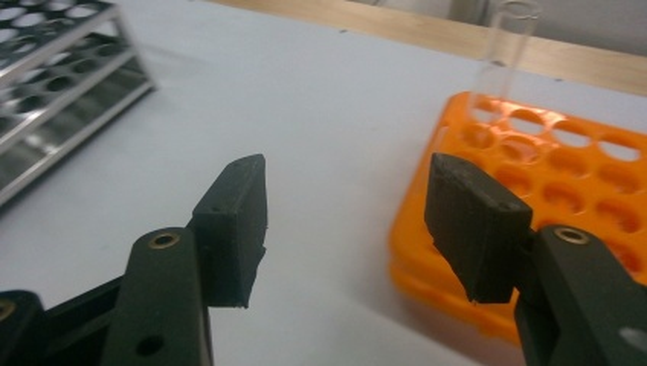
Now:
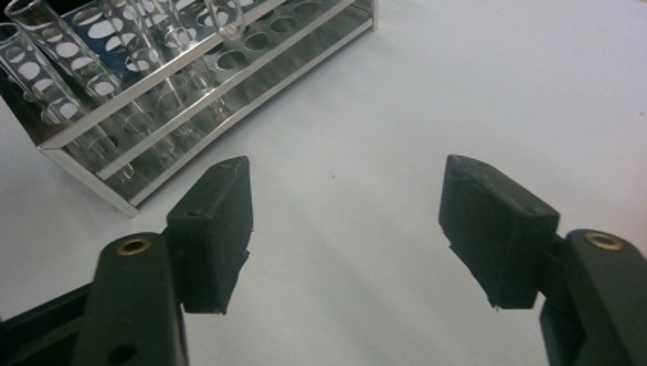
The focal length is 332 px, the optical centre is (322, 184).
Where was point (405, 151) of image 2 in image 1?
[177, 205]
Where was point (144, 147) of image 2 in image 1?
out of view
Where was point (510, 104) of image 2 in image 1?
[273, 140]
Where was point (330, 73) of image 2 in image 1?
[108, 140]
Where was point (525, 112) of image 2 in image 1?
[285, 144]
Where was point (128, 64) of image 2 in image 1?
out of view
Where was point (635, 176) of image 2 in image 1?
[366, 183]
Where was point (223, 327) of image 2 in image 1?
out of view
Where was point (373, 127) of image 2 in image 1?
[147, 187]
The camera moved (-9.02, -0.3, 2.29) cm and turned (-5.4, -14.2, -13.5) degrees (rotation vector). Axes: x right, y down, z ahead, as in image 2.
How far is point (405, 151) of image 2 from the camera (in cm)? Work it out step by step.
Same point in image 1: (177, 205)
Lens distortion: small
With the camera's turn undone = (177, 205) rotated by (5.4, 14.2, 13.5) degrees = (269, 151)
Parallax in x = 269 - 405 = -136 px
Pixels from centre = 269 - 322 = -53 px
Depth = (focal length * move right - pixels from centre * move ahead) / parallax = (332 * (-9.02) - (-53) * 2.29) / (-136) = (-2994.64 - (-121.37)) / (-136) = -2873.27 / (-136) = 21.1 cm
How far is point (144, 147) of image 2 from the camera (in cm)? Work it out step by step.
Same point in image 1: out of view, so can't triangulate
Depth by eye ≈ 18.8 cm
